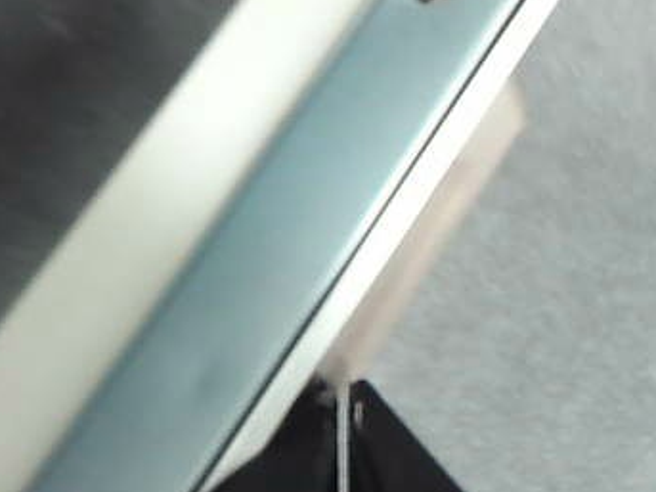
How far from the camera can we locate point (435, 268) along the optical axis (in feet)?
0.797

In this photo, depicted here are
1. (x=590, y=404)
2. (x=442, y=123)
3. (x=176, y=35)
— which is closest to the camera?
(x=442, y=123)

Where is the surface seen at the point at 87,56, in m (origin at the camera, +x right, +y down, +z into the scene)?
(-0.063, -0.050, 0.226)

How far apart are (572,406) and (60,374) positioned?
0.177 m

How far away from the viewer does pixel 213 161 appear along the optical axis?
111 mm

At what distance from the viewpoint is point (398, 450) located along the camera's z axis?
0.099 metres

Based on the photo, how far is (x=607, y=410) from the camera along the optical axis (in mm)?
252

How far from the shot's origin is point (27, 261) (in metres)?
0.222

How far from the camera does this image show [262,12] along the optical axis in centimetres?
11.3

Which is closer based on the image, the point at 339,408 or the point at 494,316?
the point at 339,408

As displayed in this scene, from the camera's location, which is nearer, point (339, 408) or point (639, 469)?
point (339, 408)

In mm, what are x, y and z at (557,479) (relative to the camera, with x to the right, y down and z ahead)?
(65, 66, 249)

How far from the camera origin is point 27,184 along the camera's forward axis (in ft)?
0.729

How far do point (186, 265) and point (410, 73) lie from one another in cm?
3.7

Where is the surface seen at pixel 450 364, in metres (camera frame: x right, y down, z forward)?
(0.034, 0.033, 0.243)

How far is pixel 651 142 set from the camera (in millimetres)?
256

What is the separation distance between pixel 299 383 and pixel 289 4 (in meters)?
0.049

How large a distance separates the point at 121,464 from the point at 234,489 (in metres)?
0.018

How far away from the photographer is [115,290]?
110 millimetres

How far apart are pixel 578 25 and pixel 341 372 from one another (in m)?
0.177

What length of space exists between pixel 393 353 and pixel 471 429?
31 mm

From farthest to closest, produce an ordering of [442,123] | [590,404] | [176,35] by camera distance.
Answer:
[590,404] > [176,35] > [442,123]

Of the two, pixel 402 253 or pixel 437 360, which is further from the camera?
pixel 437 360
